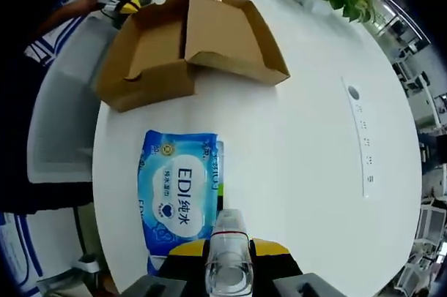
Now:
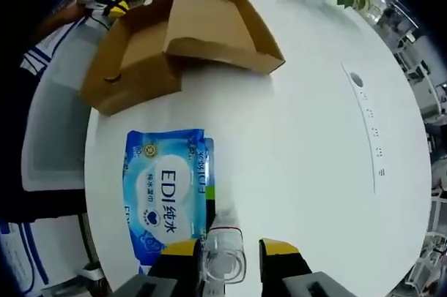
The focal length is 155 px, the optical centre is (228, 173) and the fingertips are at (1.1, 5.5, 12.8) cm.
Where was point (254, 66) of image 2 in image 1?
[263, 78]
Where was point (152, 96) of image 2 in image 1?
[166, 98]
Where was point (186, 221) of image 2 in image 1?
[199, 214]
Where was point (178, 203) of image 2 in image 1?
[192, 198]
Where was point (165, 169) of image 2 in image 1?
[182, 167]
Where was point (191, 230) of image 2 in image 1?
[203, 222]
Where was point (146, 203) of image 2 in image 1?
[162, 197]
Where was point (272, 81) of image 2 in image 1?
[277, 91]
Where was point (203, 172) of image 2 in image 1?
[217, 171]
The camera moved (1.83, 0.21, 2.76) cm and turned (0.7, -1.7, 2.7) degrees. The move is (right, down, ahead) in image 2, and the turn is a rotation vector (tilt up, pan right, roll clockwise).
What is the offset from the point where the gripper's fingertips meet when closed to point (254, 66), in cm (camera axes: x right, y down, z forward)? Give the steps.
Same point in image 1: (263, 78)
Lens distortion: too large to triangulate
Depth by eye ≈ 17.4 cm
Right of the camera ≈ 3.6 cm
Down from the camera ≈ -14.7 cm
From the fingertips = (right, down, depth) - fingertips = (3.6, -14.7, 17.4) - (1.1, 5.5, 12.8) = (2.5, -20.2, 4.6) cm
Would closing now pinch that exact spot? no
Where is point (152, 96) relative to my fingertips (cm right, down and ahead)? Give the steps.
Same point in image 1: (166, 98)
Lens distortion: too large to triangulate
Depth by eye ≈ 20.6 cm
Right of the camera ≈ -12.2 cm
Down from the camera ≈ -12.3 cm
From the fingertips = (right, down, depth) - fingertips = (-12.2, -12.3, 20.6) - (1.1, 5.5, 12.8) = (-13.3, -17.8, 7.8) cm
Would closing now pinch that exact spot? no
